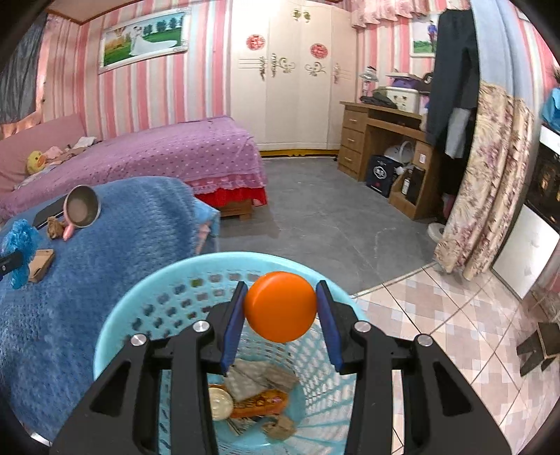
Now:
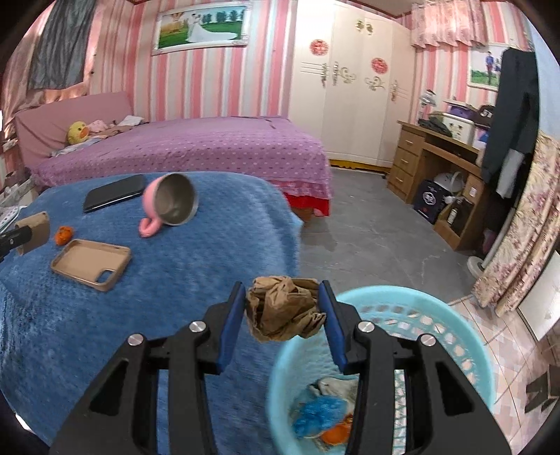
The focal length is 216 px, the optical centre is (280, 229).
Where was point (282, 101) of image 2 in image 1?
[226, 100]
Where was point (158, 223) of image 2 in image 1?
[72, 227]
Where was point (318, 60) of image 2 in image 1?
[255, 54]
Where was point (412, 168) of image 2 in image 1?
[359, 146]
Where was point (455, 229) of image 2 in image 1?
[411, 199]
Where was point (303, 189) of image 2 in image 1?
[237, 182]
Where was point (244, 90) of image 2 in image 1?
[188, 95]
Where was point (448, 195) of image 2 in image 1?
[399, 166]
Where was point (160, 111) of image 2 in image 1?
[111, 128]
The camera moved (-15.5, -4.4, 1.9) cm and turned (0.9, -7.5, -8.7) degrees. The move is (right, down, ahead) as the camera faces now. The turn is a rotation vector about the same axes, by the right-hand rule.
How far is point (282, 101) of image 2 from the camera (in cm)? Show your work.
Match in image 1: (226, 100)
Lens distortion: too large to triangulate
Depth by eye ~ 249.5 cm
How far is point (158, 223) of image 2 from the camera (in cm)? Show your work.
Match in image 1: (72, 227)
Lens distortion: too large to triangulate
Depth by eye ~ 26.9 cm
